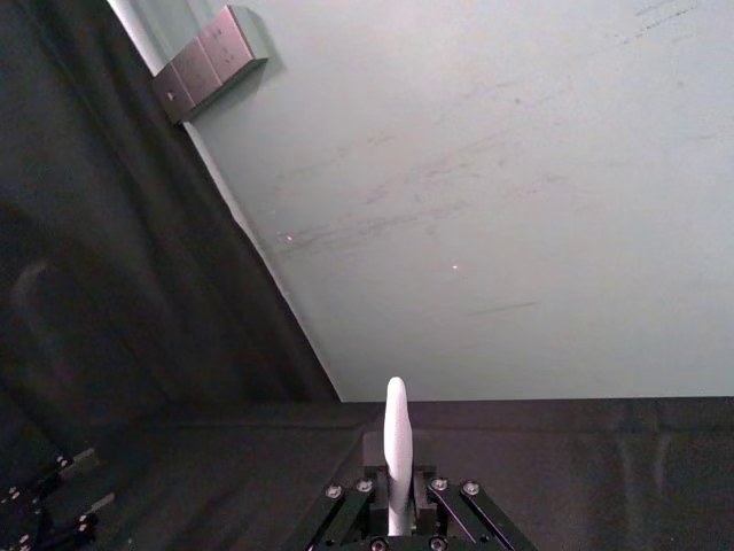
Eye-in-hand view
- Can you tell me whether the spot at (x=288, y=431) or the spot at (x=40, y=54) is closer to the camera? Answer in a sentence.
- Weighing the spot at (x=288, y=431) against the spot at (x=40, y=54) for camera distance, the nearer is the spot at (x=288, y=431).
- Is it the case that the spot at (x=613, y=435) lies farther from the camera than the spot at (x=228, y=458)? Yes or no?
- no
- For this image, is the camera closer to the spot at (x=212, y=88) or not, when compared with the spot at (x=517, y=106)? Yes or no?
- no
- Can you tell how far the spot at (x=437, y=161) is from the camera? A rough figure will do. Answer in a sentence.
- The distance between the camera and the spot at (x=437, y=161) comes out to 0.69m.
- Calculate the distance from the spot at (x=228, y=458) to the spot at (x=613, y=435). A rough figure will do. Answer in a sentence.
- From the spot at (x=228, y=458) to the spot at (x=613, y=435) it is 0.45m.
